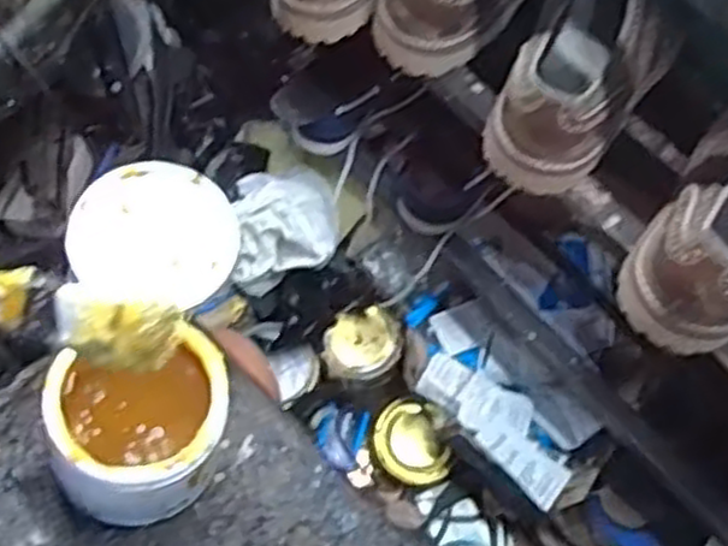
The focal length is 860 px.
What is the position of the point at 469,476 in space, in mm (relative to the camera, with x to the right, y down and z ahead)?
(127, 247, 1050)

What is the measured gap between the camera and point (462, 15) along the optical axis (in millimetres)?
652

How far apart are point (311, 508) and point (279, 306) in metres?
0.464

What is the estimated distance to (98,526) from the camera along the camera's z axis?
525mm

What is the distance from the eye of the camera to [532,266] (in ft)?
3.347

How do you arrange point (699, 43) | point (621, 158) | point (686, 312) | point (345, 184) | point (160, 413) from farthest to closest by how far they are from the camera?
point (345, 184), point (621, 158), point (699, 43), point (686, 312), point (160, 413)

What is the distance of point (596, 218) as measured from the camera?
0.659m

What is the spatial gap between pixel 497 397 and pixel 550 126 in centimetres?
44.2

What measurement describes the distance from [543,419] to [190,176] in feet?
1.776

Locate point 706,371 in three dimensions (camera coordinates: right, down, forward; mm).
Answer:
(344, 99, 895)

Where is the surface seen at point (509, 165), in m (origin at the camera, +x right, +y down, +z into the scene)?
(0.108, -0.080, 0.649)

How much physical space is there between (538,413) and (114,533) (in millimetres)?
555

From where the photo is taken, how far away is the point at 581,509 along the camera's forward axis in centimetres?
93.3

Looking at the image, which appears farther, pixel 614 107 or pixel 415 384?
pixel 415 384

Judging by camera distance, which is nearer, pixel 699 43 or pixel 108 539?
pixel 108 539

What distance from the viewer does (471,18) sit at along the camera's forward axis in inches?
25.90

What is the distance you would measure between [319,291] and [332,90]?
246mm

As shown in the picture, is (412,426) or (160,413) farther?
(412,426)

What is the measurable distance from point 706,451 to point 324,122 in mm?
513

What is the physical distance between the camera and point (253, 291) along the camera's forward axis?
3.267 feet

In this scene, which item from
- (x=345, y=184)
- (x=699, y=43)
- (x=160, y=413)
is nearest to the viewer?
(x=160, y=413)

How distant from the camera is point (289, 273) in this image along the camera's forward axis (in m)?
1.008

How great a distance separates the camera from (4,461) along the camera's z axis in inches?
20.95
